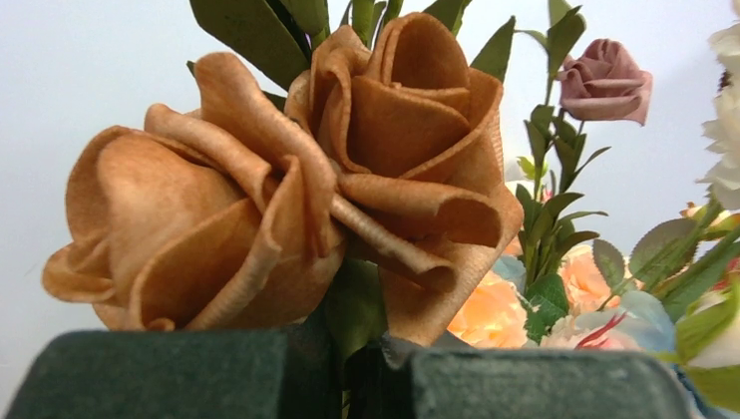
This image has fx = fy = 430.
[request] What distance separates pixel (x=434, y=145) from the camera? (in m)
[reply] 0.070 meters
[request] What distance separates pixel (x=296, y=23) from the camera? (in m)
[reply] 0.086 meters
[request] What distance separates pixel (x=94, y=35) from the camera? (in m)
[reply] 0.330 meters
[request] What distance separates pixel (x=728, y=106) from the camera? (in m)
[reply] 0.165 meters
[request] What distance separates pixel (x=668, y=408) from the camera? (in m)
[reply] 0.032 meters
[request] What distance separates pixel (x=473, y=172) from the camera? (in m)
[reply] 0.072 meters
